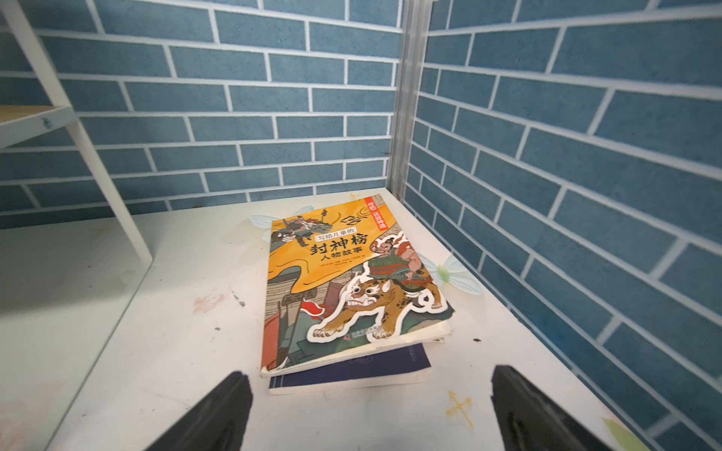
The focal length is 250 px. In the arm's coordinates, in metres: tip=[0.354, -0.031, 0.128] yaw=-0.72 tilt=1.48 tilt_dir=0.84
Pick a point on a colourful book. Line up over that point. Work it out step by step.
Colourful book: pixel (354, 299)
Spot straight below the gripper: below the image
Offset right in the image ≈ -0.006 m
Offset up in the image ≈ 0.133 m
Image right, in the arm's axes = (cos(yaw), sin(yaw)) = (cos(-0.72), sin(-0.72)) = (0.752, -0.659)
Image up, in the arm's axes = (-sin(yaw), cos(yaw)) = (0.659, 0.752)
Move = offset right * image right + offset up * image up = -0.006 * (0.752, -0.659) + 0.133 * (0.659, 0.752) = (0.083, 0.104) m
Goal = tip + move = (0.354, -0.031) + (0.083, 0.104) = (0.437, 0.073) m
Distance to move = sqrt(0.083^2 + 0.104^2) = 0.133 m
Lined up already (within 0.02 m)? 0.133 >= 0.02, so no
